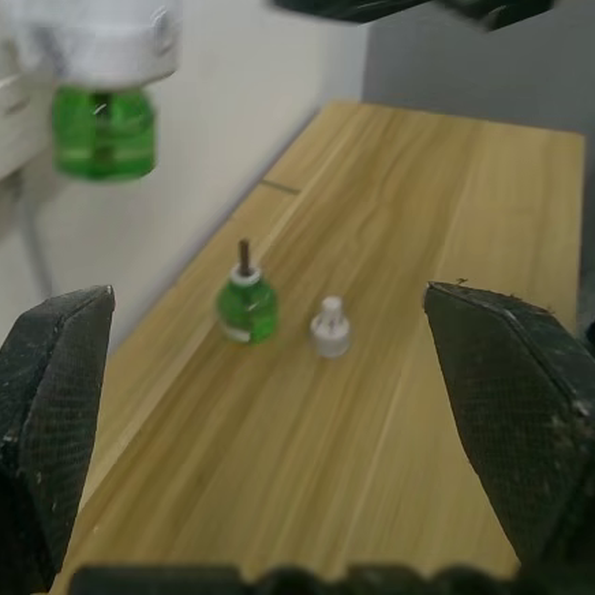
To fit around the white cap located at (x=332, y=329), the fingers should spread 2.7 centimeters.
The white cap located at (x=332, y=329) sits 35.9 centimeters from the camera.
